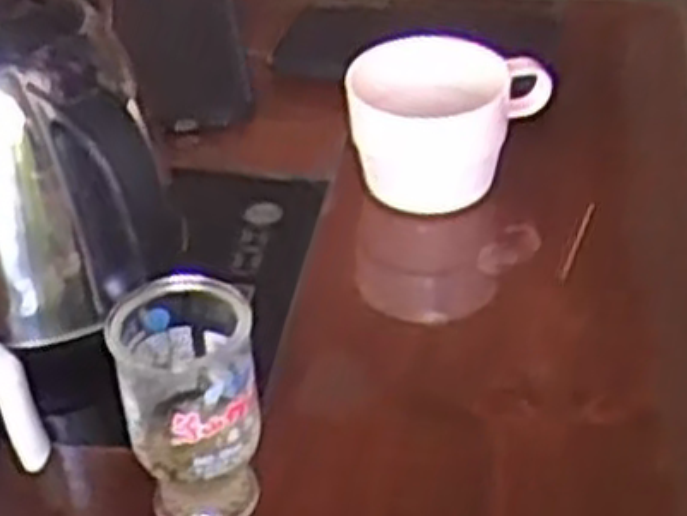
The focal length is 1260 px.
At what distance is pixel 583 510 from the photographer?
486 mm

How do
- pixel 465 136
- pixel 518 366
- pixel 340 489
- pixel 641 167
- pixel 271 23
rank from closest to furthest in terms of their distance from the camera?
pixel 340 489 < pixel 518 366 < pixel 465 136 < pixel 641 167 < pixel 271 23

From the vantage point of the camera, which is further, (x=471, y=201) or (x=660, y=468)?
(x=471, y=201)

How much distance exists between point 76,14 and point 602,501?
29.7 centimetres

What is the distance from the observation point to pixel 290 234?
2.139ft

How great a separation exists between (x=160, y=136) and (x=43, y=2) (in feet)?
0.636

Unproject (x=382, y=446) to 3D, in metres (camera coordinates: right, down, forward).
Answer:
(0.016, 0.076, 0.503)

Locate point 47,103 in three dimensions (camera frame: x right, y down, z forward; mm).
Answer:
(-115, -60, 490)

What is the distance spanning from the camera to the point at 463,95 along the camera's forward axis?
2.267ft

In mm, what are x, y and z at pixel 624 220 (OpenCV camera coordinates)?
(155, -21, 690)

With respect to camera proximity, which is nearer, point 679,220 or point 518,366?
point 518,366

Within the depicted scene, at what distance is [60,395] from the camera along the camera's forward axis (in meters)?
0.556

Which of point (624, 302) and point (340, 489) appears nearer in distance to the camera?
point (340, 489)

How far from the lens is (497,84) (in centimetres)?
67.9

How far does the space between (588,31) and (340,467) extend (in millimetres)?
351

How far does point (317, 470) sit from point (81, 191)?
14.9cm

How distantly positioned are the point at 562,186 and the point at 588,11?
133 millimetres

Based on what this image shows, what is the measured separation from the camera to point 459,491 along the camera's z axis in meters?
0.487

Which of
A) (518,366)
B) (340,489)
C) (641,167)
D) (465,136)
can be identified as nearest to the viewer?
(340,489)

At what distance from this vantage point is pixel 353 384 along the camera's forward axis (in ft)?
1.749

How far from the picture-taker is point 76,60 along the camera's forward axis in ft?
1.593

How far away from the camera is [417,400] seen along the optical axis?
0.523 metres

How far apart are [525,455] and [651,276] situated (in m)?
0.198
